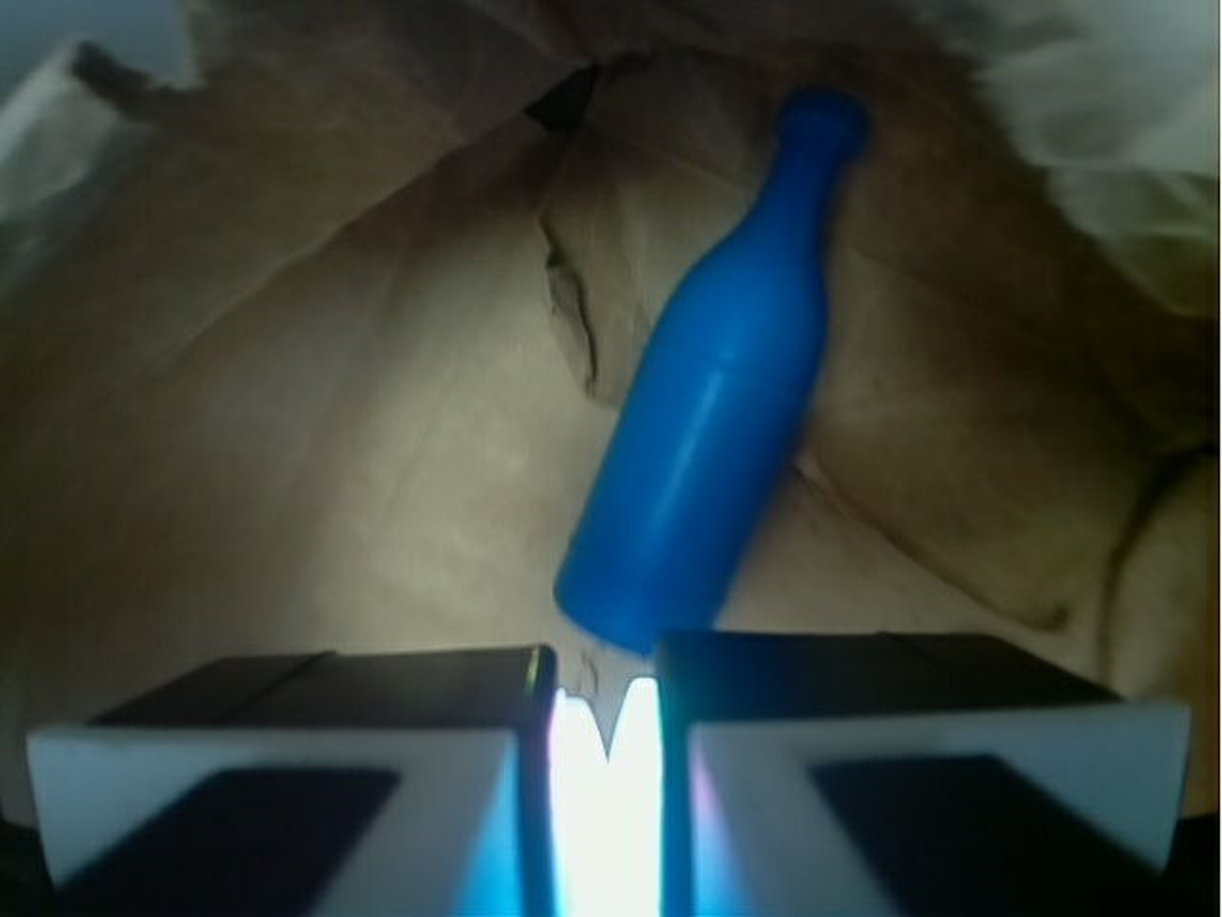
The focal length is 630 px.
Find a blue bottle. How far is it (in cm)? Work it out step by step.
Pixel: (718, 402)
Edge pixels: (623, 648), (837, 94)
Size in the image = sqrt((837 - 623)^2 + (648 - 94)^2) = 594 px
True size: about 10.9 cm
Distance from the camera = focal length * true size / size in the image = 630 * 10.9 / 594 = 11.6 cm
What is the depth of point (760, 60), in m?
0.116
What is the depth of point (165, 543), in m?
0.128
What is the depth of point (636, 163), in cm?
13.5
